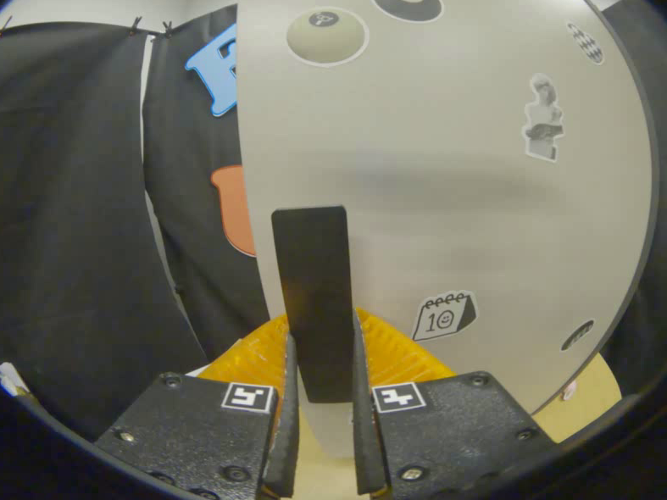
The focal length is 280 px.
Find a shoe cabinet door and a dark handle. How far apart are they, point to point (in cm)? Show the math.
Shoe cabinet door: pixel (451, 176), depth ≈ 14.0 cm
Dark handle: pixel (313, 295), depth ≈ 12.1 cm
Offset across the image ≈ 10.0 cm
Depth offset = 14.0 − 12.1 = 1.9 cm
Distance = √(offset across the image² + depth offset²) = √(10.0² + 1.9²) = 10.2 cm
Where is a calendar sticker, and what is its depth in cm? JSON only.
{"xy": [443, 315], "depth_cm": 15.5}
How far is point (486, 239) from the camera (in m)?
0.145
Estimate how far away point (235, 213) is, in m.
0.882
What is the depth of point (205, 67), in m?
0.822
